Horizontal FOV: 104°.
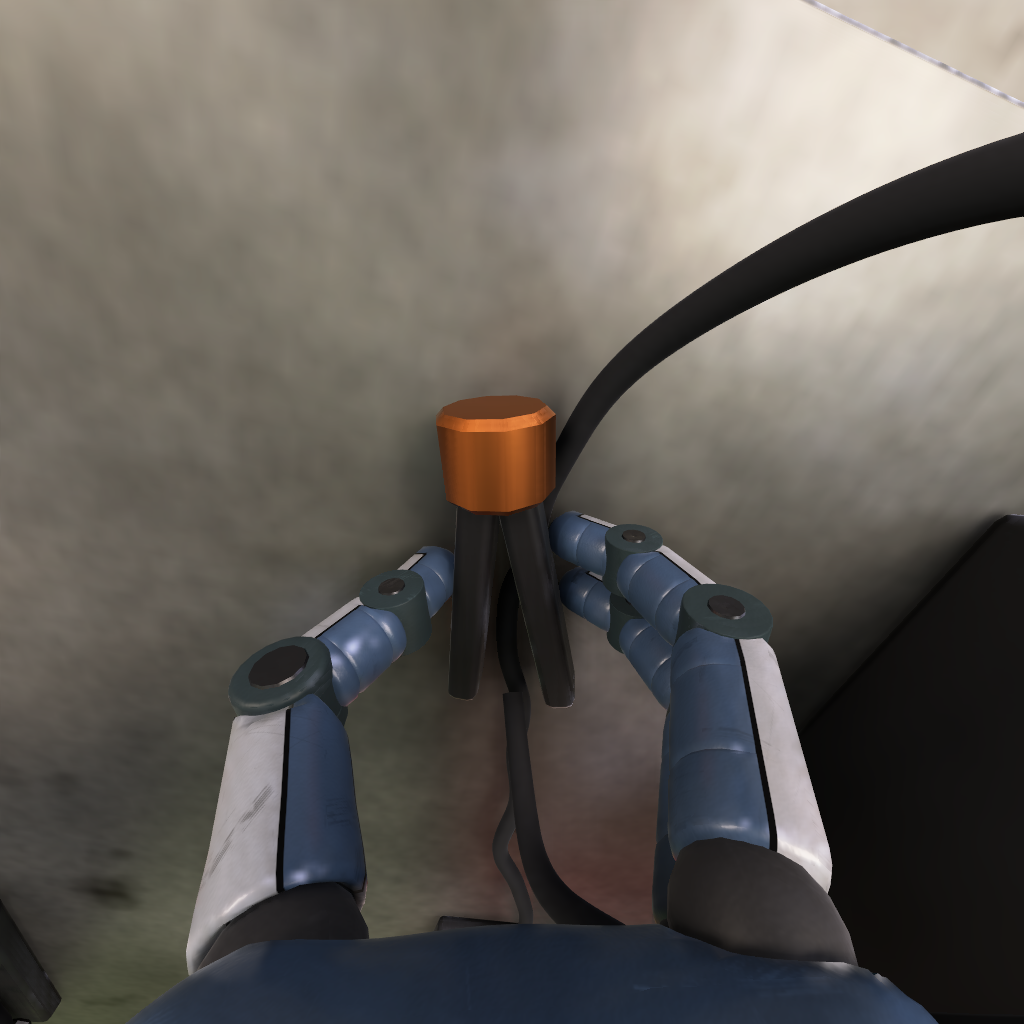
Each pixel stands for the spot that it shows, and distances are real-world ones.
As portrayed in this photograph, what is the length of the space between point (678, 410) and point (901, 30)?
3.998 feet

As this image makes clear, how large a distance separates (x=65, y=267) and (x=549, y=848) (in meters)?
0.287

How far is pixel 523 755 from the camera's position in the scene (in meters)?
0.123

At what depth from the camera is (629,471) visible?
0.114 metres

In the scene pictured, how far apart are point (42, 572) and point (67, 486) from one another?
0.121 feet

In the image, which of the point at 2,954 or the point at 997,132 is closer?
the point at 997,132

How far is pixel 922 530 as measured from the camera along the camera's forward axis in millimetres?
124

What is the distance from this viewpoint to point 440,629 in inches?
5.48

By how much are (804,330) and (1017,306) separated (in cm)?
5.1

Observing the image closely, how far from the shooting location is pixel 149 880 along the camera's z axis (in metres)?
0.215

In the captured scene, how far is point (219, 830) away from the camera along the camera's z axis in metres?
0.052

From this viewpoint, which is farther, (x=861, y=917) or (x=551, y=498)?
(x=861, y=917)

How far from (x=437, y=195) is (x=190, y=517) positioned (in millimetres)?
111

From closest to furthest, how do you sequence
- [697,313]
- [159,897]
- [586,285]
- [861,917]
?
[697,313] → [586,285] → [861,917] → [159,897]

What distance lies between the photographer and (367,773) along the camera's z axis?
6.92 inches

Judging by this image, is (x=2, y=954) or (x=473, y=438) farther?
(x=2, y=954)

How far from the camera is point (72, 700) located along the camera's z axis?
0.152 metres

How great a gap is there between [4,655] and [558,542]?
20.1cm

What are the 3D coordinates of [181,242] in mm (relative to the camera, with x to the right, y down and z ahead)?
(-73, -60, 88)

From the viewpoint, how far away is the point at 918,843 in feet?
0.393

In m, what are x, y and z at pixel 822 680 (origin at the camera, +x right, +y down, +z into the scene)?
(0.121, 0.066, 0.154)

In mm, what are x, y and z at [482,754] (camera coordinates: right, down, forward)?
(-13, 105, 171)

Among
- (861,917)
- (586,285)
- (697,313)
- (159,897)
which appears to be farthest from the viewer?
(159,897)
